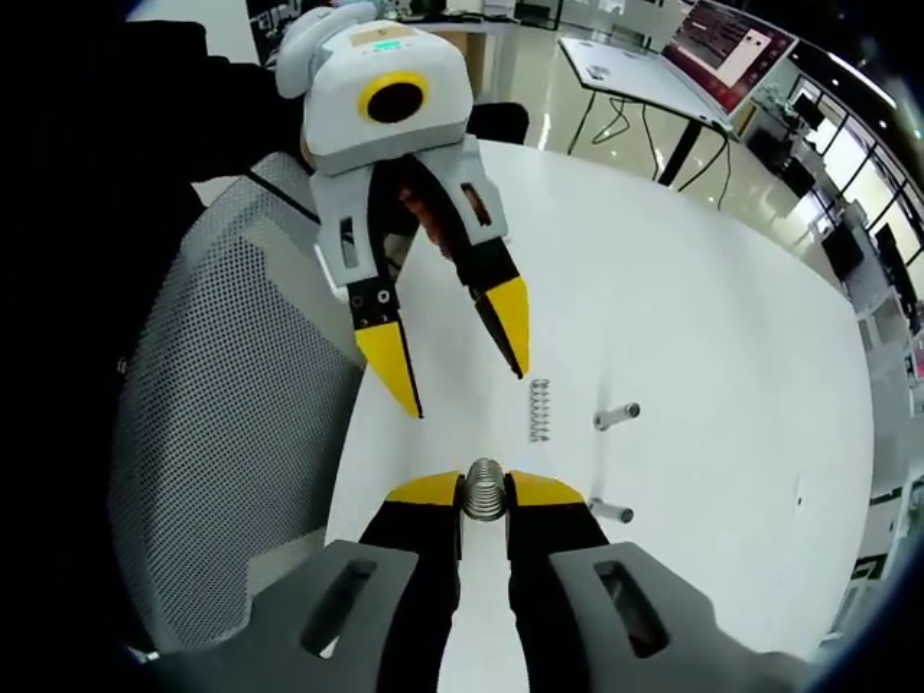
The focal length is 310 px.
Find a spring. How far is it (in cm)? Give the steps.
Pixel: (540, 417)
Endpoints: (539, 380), (539, 441)
Size in the image = 441 − 380 = 61 px
Real size ≈ 5.2 cm
Depth = focal length × real size ÷ size in the image = 310 × 5.2 ÷ 61 = 26.4 cm
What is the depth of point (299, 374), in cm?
22.6
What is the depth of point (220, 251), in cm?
14.6
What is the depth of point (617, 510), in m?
0.173
